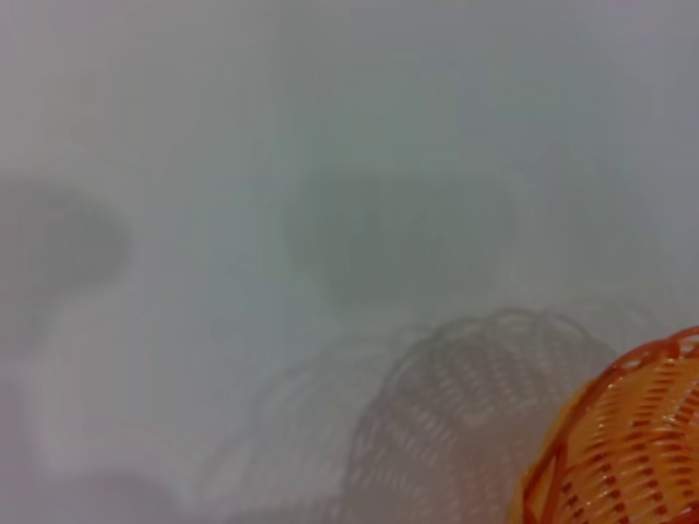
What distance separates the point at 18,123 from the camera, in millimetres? around 196 mm
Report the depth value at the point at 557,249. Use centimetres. around 31.5 cm
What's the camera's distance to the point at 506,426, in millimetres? around 268 mm
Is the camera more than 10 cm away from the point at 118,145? yes
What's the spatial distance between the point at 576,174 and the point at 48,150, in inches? around 9.8 in
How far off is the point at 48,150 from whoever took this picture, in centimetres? around 19.9 cm
